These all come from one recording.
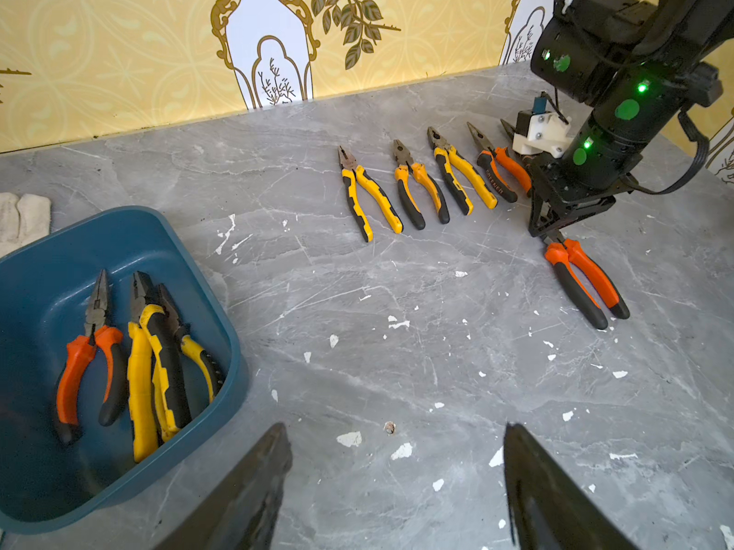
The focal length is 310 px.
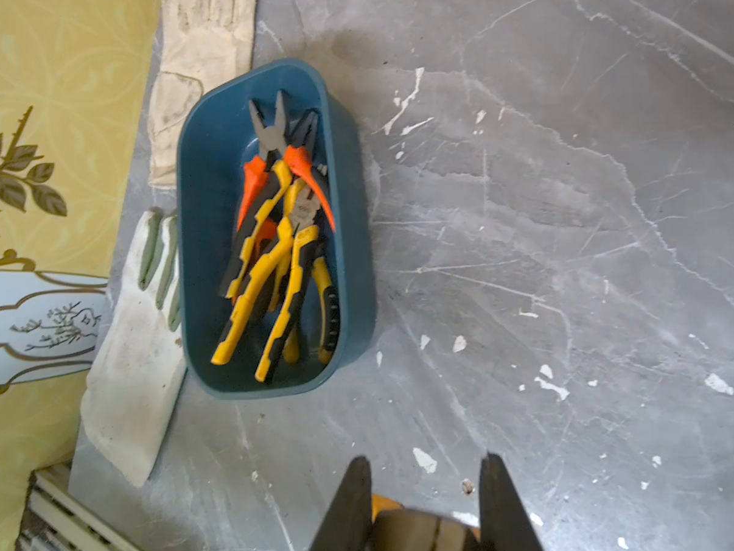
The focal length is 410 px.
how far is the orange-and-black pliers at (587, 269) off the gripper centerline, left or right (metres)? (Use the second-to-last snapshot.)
0.233 m right.

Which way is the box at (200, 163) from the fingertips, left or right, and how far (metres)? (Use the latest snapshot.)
0.203 m left.

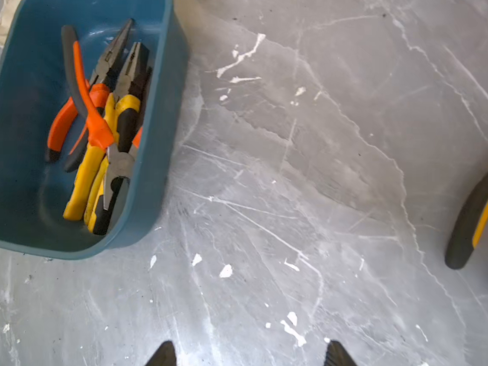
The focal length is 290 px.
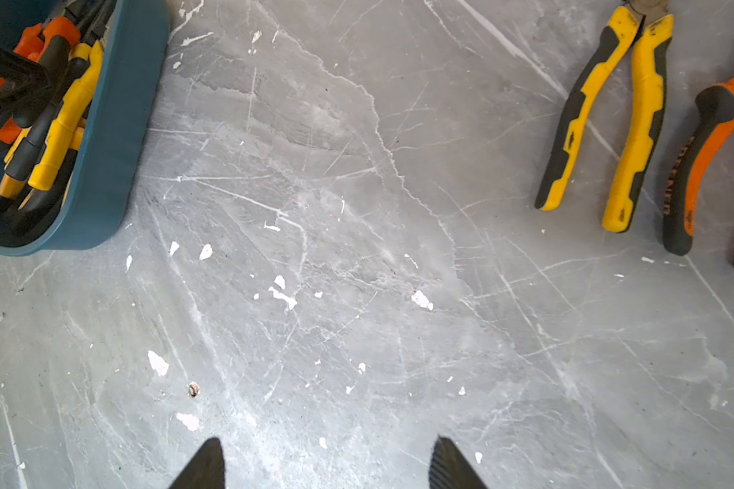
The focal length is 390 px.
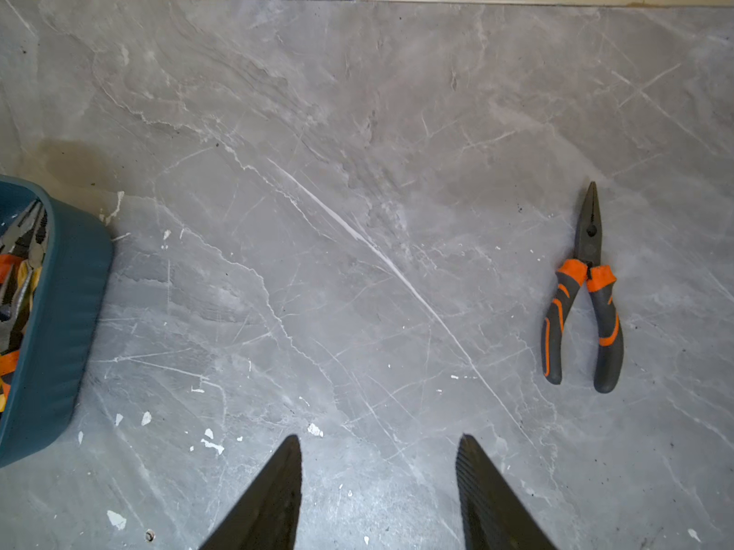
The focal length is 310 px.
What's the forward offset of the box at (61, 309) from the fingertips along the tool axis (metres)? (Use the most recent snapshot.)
0.164 m.

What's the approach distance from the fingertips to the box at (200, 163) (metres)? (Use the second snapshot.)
0.306 m.

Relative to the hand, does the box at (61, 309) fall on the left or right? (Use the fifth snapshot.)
Left.

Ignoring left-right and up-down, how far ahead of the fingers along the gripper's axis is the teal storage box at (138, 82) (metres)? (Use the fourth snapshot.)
0.255 m.

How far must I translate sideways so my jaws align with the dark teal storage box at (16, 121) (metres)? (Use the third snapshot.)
0.220 m left.

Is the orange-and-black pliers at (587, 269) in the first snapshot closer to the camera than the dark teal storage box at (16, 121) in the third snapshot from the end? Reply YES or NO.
NO.

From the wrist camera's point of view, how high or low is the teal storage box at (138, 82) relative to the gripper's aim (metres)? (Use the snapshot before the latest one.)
0.054 m up.

